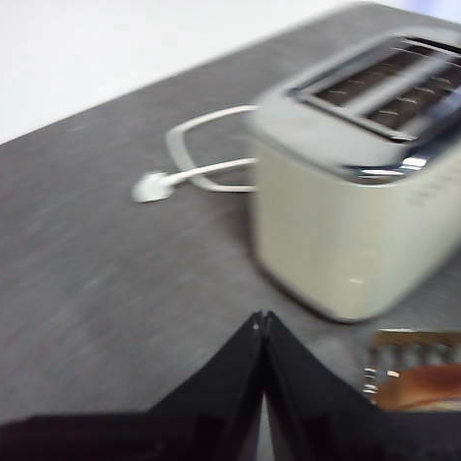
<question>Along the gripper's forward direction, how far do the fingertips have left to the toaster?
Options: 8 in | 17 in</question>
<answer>8 in</answer>
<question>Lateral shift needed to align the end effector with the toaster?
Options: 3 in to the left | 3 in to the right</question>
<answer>3 in to the right</answer>
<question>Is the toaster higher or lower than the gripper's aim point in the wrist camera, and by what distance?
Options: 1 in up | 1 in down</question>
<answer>1 in up</answer>
